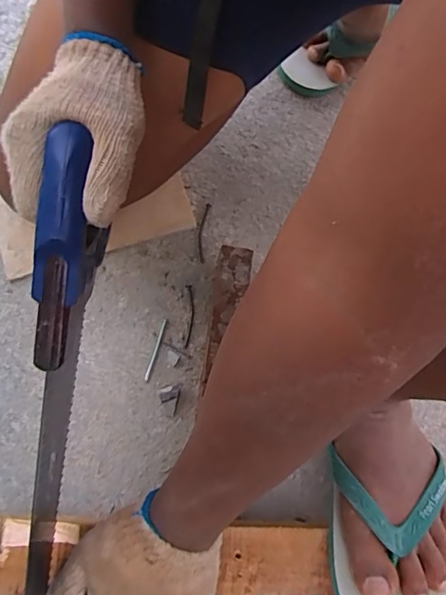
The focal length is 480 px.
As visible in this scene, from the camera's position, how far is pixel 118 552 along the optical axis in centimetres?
35.3

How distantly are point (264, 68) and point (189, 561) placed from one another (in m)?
0.413

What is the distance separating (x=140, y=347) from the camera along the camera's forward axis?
1.793 ft

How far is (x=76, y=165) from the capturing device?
29.1 centimetres

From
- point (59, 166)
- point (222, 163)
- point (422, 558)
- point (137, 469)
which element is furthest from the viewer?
point (222, 163)

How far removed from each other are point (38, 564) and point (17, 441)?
6.21 inches

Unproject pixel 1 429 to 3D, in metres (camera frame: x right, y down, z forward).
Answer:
(-0.238, 0.142, 0.515)

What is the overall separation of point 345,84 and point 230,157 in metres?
0.182

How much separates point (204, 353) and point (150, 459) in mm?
128

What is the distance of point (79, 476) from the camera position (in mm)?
507

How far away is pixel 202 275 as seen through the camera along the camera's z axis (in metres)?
0.574

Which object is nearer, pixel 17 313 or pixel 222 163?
pixel 17 313

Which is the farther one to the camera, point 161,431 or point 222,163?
point 222,163

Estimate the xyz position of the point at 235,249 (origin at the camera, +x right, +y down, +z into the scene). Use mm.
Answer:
(15, -59, 589)

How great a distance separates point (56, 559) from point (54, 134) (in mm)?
330

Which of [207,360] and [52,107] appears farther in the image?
[207,360]

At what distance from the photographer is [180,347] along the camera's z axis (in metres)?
0.547

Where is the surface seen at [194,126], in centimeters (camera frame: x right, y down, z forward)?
(-2.5, -14.5, 40.8)

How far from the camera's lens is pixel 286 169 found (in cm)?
62.2

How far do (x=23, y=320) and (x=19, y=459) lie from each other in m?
0.150

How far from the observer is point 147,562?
1.157 ft

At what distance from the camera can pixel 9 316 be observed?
543 mm

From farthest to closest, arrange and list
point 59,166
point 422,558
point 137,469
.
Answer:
point 137,469 > point 422,558 > point 59,166
